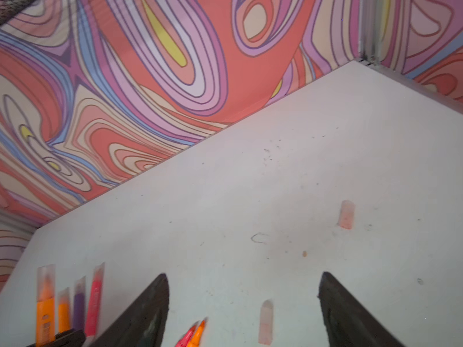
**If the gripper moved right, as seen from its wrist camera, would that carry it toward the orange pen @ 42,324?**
no

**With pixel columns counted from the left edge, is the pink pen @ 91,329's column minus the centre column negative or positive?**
negative

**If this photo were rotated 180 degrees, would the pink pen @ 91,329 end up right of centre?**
yes

